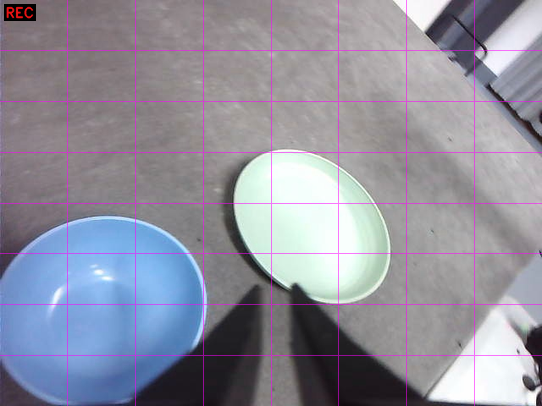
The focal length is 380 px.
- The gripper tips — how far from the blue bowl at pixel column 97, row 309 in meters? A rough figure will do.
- 0.25 m
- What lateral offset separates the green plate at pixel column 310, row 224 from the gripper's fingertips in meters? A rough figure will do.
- right by 0.04 m
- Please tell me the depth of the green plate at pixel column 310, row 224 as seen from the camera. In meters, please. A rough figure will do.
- 0.46 m
